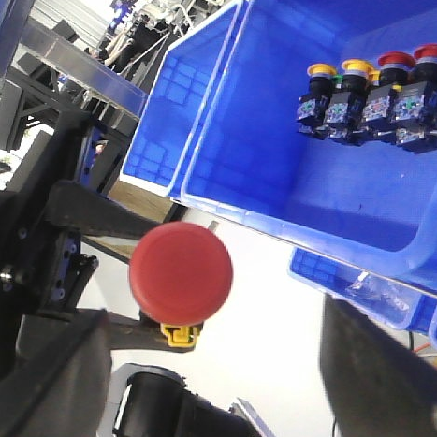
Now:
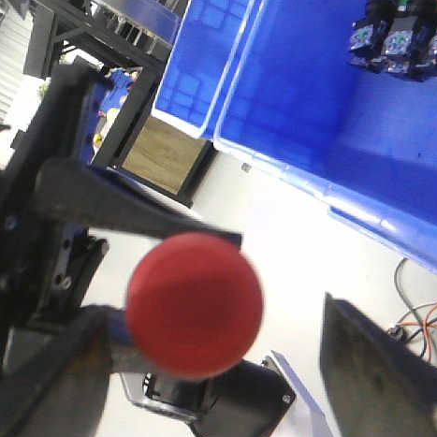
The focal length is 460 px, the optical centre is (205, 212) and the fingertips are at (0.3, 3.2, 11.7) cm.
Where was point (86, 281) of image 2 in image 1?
[79, 290]
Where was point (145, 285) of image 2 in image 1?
[144, 258]
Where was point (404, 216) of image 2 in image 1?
[343, 241]
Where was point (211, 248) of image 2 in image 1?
[193, 231]
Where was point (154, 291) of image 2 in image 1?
[152, 262]
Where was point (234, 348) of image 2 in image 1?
[213, 300]
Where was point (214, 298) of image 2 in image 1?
[193, 267]
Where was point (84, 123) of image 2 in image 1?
[83, 158]
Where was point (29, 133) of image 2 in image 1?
[37, 165]
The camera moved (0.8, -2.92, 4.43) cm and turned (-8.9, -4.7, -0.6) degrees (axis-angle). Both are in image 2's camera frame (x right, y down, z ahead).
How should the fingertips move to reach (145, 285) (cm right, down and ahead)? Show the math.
In image 1: (144, 258)
Lens distortion: small
With the camera's turn undone = (144, 258) rotated by (8.9, 4.7, 0.6) degrees = (182, 186)
Shift in y = 186 − 285 = -99 px
Pixels from centre = 186 − 212 = -26 px
Depth = (focal length × move down − pixels from centre × move ahead) / shift = (460 × (-2.92) − (-26) × 4.43) / (-99) = (-1343.2 − (-115.18)) / (-99) = -1228.02 / (-99) = 12.4 cm
Right of the camera = (x − centre x) × depth / focal length = (145 − 205) × 12.4 / 460 = -1.6 cm
Down from the camera = (y − centre y) × depth / focal length = (285 − 212) × 12.4 / 460 = 2.0 cm
Offset = (right, down, depth) − fingertips = (-1.6, 2.0, 12.4) − (0.3, 3.2, 11.7) = (-1.9, -1.2, 0.7) cm
Between the fingers? maybe
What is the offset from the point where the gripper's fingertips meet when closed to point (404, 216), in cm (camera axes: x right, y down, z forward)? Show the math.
In image 1: (343, 241)
Lens distortion: small
With the camera's turn undone = (343, 241) rotated by (8.9, 4.7, 0.6) degrees = (386, 171)
Shift in y = 171 − 216 = -45 px
Pixels from centre = 171 − 212 = -41 px
Depth = (focal length × move down − pixels from centre × move ahead) / shift = (460 × (-2.92) − (-41) × 4.43) / (-45) = (-1343.2 − (-181.63)) / (-45) = -1161.57 / (-45) = 25.8 cm
Right of the camera = (x − centre x) × depth / focal length = (404 − 205) × 25.8 / 460 = 11.2 cm
Down from the camera = (y − centre y) × depth / focal length = (216 − 212) × 25.8 / 460 = 0.2 cm
Offset = (right, down, depth) − fingertips = (11.2, 0.2, 25.8) − (0.3, 3.2, 11.7) = (10.9, -3.0, 14.1) cm
Between the fingers? no
